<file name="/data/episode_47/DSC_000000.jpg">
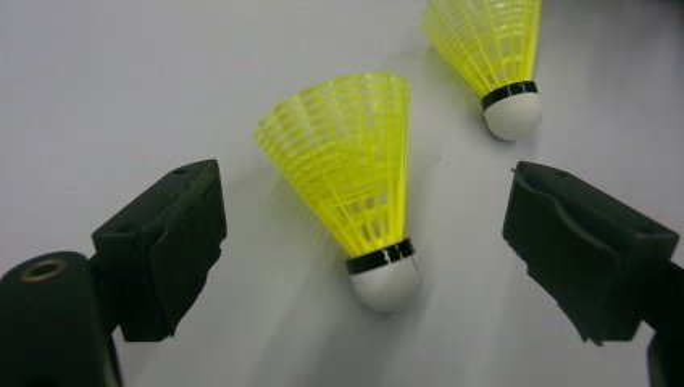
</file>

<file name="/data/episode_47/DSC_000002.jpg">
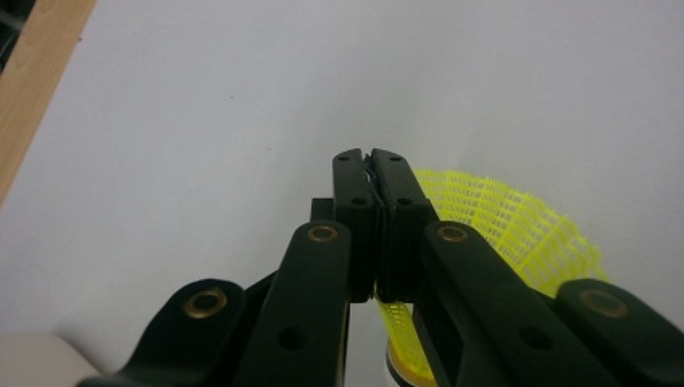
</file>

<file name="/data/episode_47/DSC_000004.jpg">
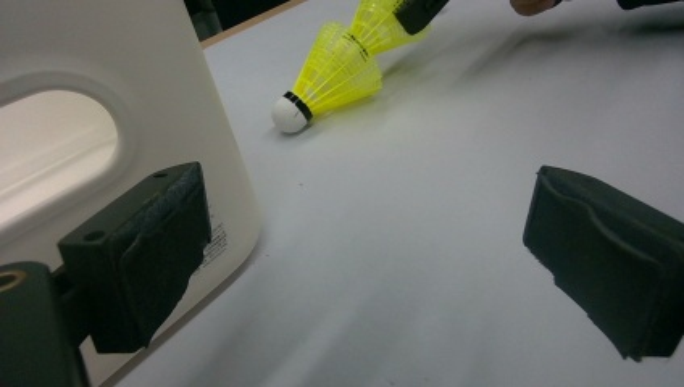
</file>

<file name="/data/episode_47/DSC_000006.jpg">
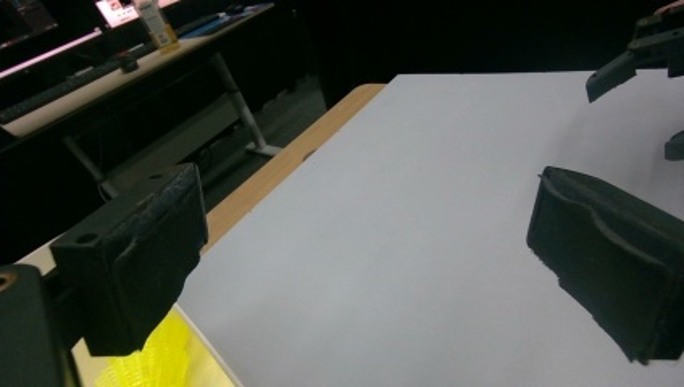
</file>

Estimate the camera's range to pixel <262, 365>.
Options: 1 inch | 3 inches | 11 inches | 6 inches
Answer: 11 inches
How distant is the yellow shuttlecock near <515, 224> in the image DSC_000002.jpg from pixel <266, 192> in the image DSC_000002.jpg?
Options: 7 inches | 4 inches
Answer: 4 inches
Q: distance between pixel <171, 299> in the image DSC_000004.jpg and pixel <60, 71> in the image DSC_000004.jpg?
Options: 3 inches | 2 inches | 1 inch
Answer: 3 inches
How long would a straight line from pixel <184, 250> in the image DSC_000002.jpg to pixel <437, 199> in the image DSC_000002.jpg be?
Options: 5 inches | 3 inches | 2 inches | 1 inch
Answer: 5 inches
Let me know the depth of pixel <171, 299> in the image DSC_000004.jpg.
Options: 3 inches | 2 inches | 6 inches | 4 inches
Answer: 3 inches
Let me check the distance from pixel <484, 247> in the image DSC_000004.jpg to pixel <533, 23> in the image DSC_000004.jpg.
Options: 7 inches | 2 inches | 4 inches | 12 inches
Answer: 12 inches
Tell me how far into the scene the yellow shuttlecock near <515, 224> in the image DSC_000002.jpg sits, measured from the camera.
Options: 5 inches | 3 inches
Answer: 5 inches
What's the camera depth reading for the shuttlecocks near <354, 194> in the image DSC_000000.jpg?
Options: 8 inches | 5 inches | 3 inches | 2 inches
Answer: 5 inches
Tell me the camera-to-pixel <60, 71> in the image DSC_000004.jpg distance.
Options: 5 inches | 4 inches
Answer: 4 inches
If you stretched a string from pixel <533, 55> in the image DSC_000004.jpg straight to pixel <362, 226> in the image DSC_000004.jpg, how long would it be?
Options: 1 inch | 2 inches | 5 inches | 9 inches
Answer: 9 inches
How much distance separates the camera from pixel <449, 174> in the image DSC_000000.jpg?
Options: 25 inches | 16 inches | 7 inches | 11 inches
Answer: 7 inches
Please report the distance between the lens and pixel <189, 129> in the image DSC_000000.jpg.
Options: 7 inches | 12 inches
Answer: 7 inches
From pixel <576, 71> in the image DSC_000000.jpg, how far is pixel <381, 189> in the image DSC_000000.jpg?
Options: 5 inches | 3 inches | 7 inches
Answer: 7 inches
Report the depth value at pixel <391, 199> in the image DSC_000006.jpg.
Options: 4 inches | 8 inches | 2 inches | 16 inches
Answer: 16 inches
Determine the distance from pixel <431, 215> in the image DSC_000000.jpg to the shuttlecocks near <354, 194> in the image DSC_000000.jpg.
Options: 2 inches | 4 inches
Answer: 2 inches
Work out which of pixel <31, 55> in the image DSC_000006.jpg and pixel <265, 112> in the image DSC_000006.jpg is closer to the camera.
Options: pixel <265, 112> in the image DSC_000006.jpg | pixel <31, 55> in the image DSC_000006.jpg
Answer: pixel <31, 55> in the image DSC_000006.jpg
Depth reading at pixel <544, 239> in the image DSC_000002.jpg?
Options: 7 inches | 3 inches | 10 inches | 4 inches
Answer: 4 inches
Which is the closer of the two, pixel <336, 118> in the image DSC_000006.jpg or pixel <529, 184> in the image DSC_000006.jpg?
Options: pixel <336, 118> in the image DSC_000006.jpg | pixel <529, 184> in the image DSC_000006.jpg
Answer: pixel <529, 184> in the image DSC_000006.jpg
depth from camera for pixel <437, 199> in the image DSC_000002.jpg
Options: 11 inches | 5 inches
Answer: 5 inches
